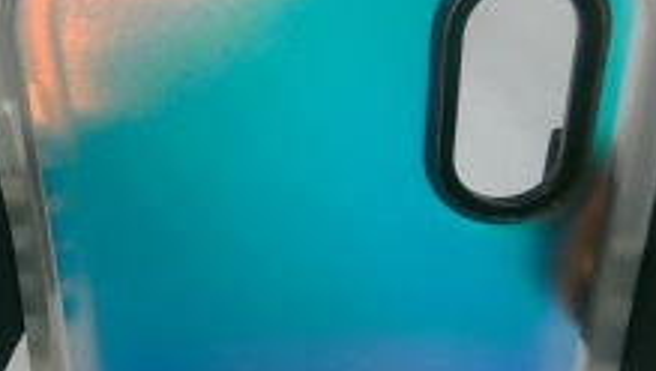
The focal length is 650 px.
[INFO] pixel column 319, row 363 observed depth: 0.08 meters
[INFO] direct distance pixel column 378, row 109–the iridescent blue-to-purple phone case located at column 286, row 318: 0.03 meters
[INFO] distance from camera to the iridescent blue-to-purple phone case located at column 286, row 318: 0.08 meters
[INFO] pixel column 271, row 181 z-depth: 0.07 meters
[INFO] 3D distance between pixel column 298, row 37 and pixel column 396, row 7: 0.01 meters
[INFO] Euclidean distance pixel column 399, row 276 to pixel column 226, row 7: 0.04 meters
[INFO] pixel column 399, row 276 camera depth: 0.08 meters
